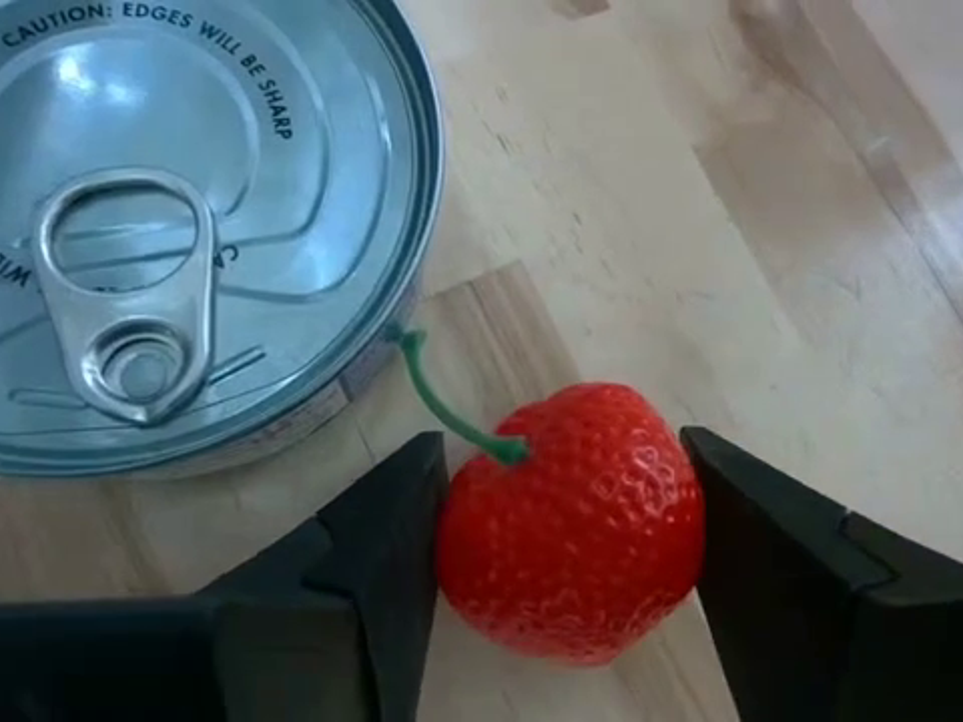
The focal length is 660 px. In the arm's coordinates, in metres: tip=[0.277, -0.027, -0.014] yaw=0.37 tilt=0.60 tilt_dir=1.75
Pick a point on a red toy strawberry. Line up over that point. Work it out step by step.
Red toy strawberry: pixel (574, 512)
Going straight down, the gripper lands at: (573, 467)
Offset right in the image ≈ -0.005 m
Offset up in the image ≈ -0.007 m
Image right, in the arm's axes = (cos(yaw), sin(yaw)) = (cos(0.37), sin(0.37)) = (0.932, 0.362)
Image up, in the arm's axes = (-sin(yaw), cos(yaw)) = (-0.362, 0.932)
Move = offset right * image right + offset up * image up = -0.005 * (0.932, 0.362) + (-0.007) * (-0.362, 0.932) = (-0.002, -0.008) m
New position = tip + move = (0.277, -0.027) + (-0.002, -0.008) = (0.275, -0.035) m
Distance to move = sqrt((-0.002)^2 + (-0.008)^2) = 0.008 m
Lined up before moving (within 0.02 m)? 0.008 < 0.02, so yes
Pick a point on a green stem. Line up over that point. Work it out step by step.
Green stem: pixel (506, 450)
Going straight down, the gripper lands at: (573, 467)
Offset right in the image ≈ -0.014 m
Offset up in the image ≈ 0.001 m
Image right, in the arm's axes = (cos(yaw), sin(yaw)) = (cos(0.37), sin(0.37)) = (0.932, 0.362)
Image up, in the arm's axes = (-sin(yaw), cos(yaw)) = (-0.362, 0.932)
Move = offset right * image right + offset up * image up = -0.014 * (0.932, 0.362) + 0.001 * (-0.362, 0.932) = (-0.013, -0.004) m
New position = tip + move = (0.277, -0.027) + (-0.013, -0.004) = (0.264, -0.031) m
Distance to move = sqrt((-0.013)^2 + (-0.004)^2) = 0.014 m
Lined up before moving (within 0.02 m)? 0.014 < 0.02, so yes
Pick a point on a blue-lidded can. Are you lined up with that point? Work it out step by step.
Blue-lidded can: pixel (159, 161)
Going straight down, the gripper lands at: (573, 467)
Offset right in the image ≈ -0.057 m
Offset up in the image ≈ 0.034 m
Image right, in the arm's axes = (cos(yaw), sin(yaw)) = (cos(0.37), sin(0.37)) = (0.932, 0.362)
Image up, in the arm's axes = (-sin(yaw), cos(yaw)) = (-0.362, 0.932)
Move = offset right * image right + offset up * image up = -0.057 * (0.932, 0.362) + 0.034 * (-0.362, 0.932) = (-0.065, 0.011) m
New position = tip + move = (0.277, -0.027) + (-0.065, 0.011) = (0.212, -0.016) m
Distance to move = sqrt((-0.065)^2 + 0.011^2) = 0.066 m
Lined up (within 0.02 m)? 0.066 >= 0.02, so no
